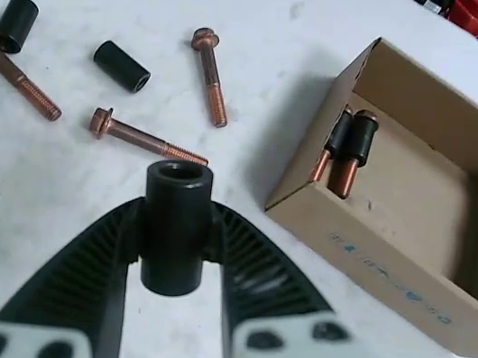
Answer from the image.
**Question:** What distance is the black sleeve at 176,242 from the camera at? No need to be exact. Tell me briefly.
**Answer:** Measured from the camera, the black sleeve at 176,242 is 12 centimetres away.

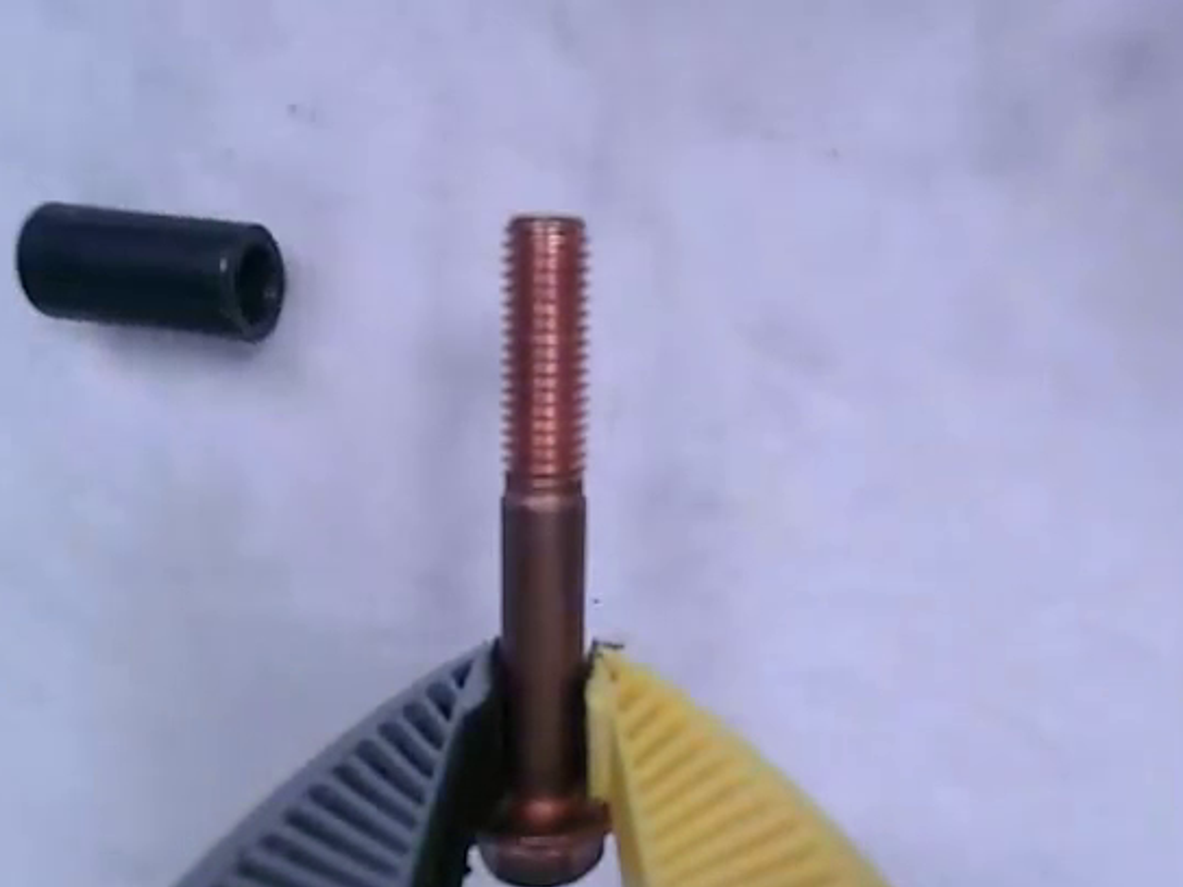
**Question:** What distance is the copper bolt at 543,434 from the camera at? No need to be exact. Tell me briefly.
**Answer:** Measured from the camera, the copper bolt at 543,434 is 11 centimetres away.

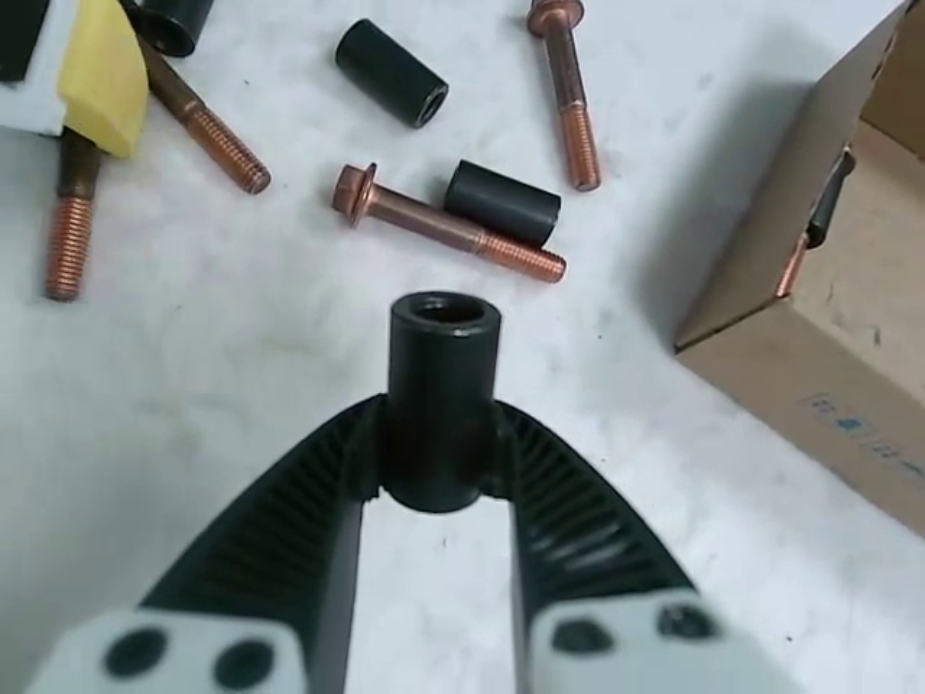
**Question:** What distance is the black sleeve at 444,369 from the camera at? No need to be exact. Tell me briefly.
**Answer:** Measured from the camera, the black sleeve at 444,369 is 11 centimetres away.

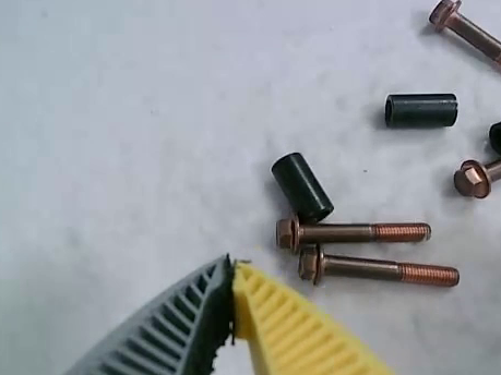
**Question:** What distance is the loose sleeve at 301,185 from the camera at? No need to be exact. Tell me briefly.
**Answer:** Measured from the camera, the loose sleeve at 301,185 is 23 centimetres away.

